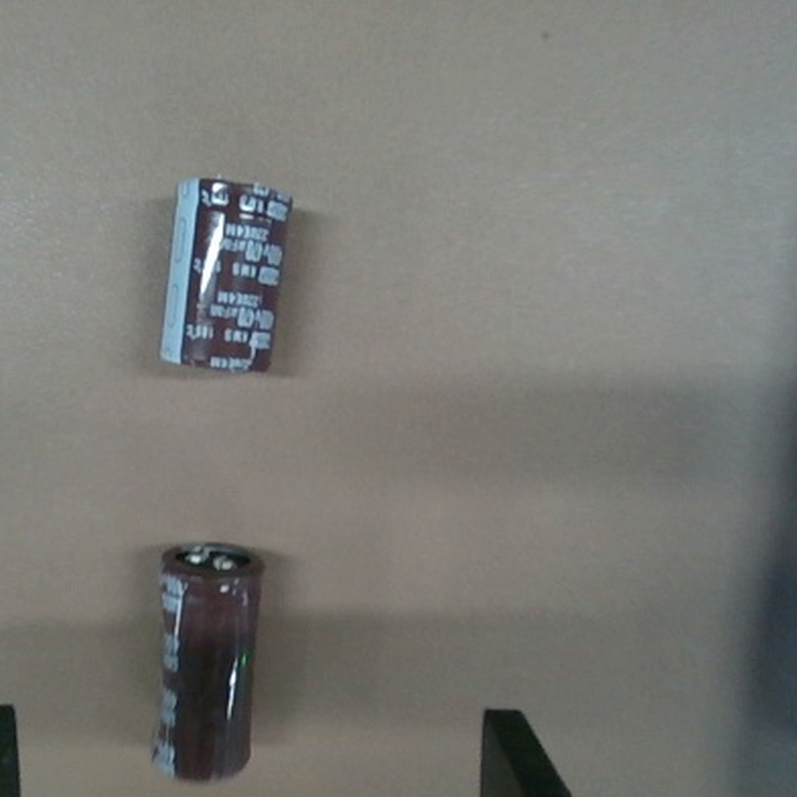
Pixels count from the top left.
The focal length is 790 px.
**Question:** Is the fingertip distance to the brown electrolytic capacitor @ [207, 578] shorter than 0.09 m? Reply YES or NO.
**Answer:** YES

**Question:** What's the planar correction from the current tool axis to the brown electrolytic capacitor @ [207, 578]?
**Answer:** left: 0.014 m, up: 0.025 m

